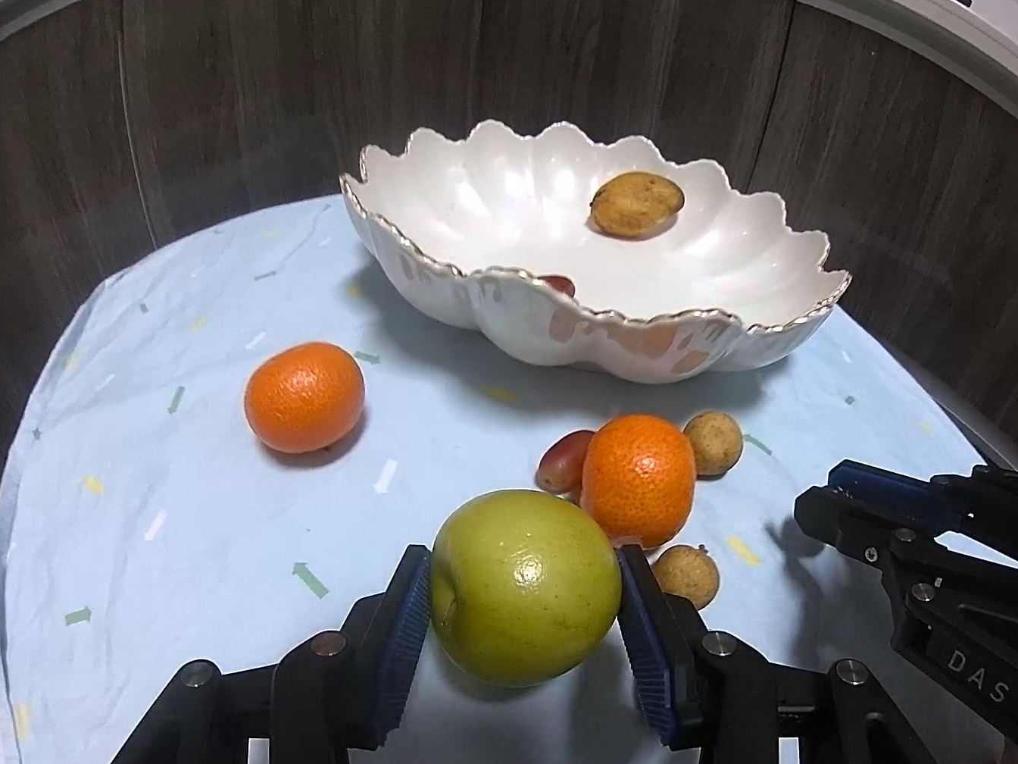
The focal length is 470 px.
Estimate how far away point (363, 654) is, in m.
0.072
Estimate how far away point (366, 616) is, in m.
0.083
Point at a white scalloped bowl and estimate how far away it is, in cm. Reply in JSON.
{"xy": [466, 224], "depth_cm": 29.5}
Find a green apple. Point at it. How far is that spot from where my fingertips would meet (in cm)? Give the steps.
Where the fingertips would meet: at (522, 557), depth ≈ 13.1 cm
Green apple: at (526, 577), depth ≈ 8.9 cm
Ahead = object depth - fingertip depth = 8.9 - 13.1 = -4.2 cm
Right of the fingertips ≈ 0.1 cm
Down from the fingertips ≈ -0.7 cm
Total distance = √(ahead² + right² + down²) = √((-4.2)² + 0.1² + (-0.7)²) = 4.3 cm
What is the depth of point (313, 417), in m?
0.149
